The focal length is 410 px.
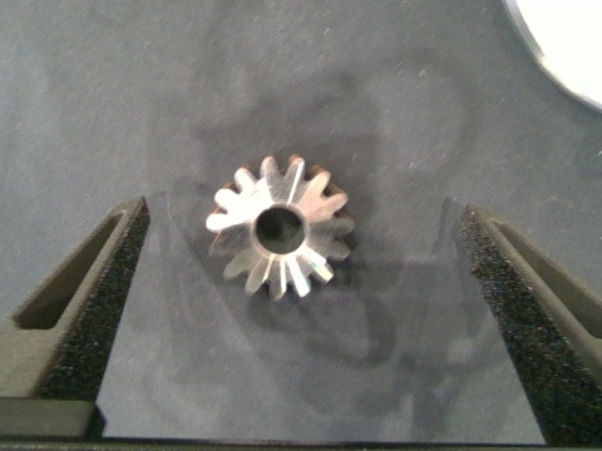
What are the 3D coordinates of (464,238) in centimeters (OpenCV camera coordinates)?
(5.0, 0.4, 12.9)

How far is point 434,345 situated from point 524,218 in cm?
5.7

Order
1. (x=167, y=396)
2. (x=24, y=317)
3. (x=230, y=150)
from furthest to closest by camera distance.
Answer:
(x=167, y=396), (x=230, y=150), (x=24, y=317)

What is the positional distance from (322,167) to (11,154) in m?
0.107

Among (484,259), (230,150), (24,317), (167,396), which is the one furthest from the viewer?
(167,396)

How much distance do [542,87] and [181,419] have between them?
179 millimetres

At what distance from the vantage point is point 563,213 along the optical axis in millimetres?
151

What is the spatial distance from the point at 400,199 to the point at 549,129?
5.5 centimetres

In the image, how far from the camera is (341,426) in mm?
165

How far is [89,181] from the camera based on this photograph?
135 millimetres

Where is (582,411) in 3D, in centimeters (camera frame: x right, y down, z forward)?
(5.0, 3.3, 7.7)

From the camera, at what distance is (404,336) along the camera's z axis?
0.157 metres

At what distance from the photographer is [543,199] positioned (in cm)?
14.9

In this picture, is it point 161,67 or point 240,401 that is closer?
point 161,67

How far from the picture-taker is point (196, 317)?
150mm

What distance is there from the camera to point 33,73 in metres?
0.126

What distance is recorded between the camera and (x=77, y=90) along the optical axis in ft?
0.420

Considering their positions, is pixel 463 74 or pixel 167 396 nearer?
pixel 463 74

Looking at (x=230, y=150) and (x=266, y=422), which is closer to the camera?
(x=230, y=150)

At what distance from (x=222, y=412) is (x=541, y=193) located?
14.4cm

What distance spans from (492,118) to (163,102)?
0.360ft

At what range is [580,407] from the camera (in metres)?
0.077

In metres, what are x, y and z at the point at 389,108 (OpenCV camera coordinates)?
(0.029, -0.039, 0.137)
